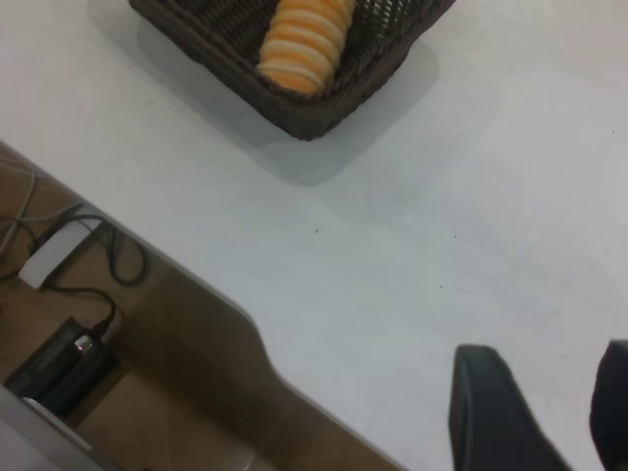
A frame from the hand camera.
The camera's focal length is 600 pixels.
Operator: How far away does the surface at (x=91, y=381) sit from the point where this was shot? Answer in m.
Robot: Around 1.204 m.
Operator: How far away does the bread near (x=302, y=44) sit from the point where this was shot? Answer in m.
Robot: Around 0.468 m.
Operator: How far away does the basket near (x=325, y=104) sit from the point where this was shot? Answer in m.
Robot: Around 0.422 m.
